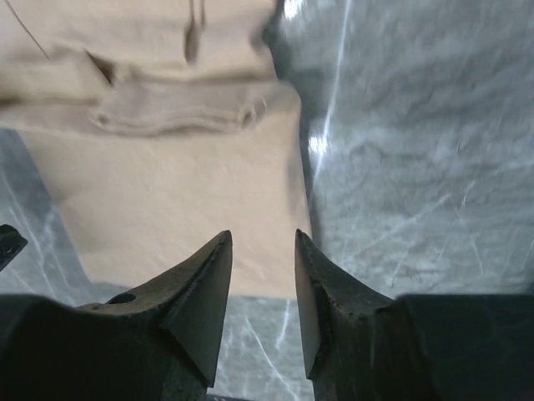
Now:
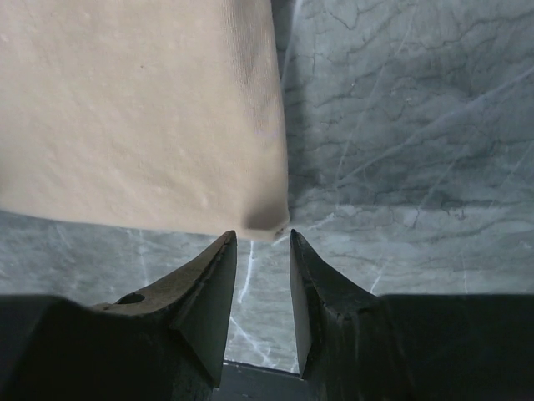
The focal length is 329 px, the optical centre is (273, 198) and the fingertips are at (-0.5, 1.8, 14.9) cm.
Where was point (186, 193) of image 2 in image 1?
[250, 271]
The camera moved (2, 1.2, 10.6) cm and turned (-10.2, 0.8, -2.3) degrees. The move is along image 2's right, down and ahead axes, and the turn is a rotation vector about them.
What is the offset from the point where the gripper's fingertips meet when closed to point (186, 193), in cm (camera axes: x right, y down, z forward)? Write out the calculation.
Same point in image 1: (250, 271)
Lens distortion: small
Corrected for the turn = (250, 271) rotated by (10.2, -0.8, 2.3) degrees = (244, 210)
Shift in x = 244 - 186 = 58 px
Pixels from centre = 244 - 273 = -29 px
Depth = (focal length × move right - pixels from centre × move ahead) / shift = (329 × 2 - (-29) × 10.6) / 58 = (658 - (-307.4)) / 58 = 965.4 / 58 = 16.6 cm
Right of the camera = (x - centre x) × depth / focal length = (186 - 273) × 16.6 / 329 = -4.4 cm
Down from the camera = (y - centre y) × depth / focal length = (193 - 198) × 16.6 / 329 = -0.3 cm
Offset = (right, down, depth) - fingertips = (-4.4, -0.3, 16.6) - (-0.5, 1.8, 14.9) = (-3.9, -2.1, 1.7) cm
Between the fingers? no
